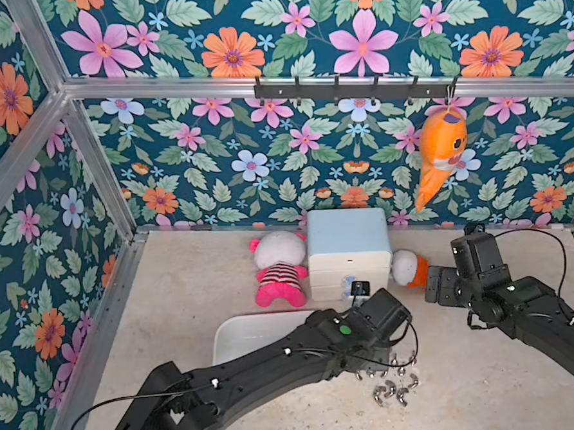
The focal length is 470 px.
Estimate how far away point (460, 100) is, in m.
0.996
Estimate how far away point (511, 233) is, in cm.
76.7
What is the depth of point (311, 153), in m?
1.098
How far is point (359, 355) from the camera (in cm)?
61.6
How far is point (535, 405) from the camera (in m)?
0.932
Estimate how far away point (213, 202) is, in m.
1.207
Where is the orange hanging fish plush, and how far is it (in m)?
(444, 128), 0.935 m
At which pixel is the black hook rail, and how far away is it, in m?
(414, 92), 0.934 m
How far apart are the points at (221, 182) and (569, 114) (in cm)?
80.5
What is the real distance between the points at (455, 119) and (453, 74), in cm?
9.7
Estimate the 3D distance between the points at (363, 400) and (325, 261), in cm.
29.1
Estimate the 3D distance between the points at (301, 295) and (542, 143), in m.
0.652
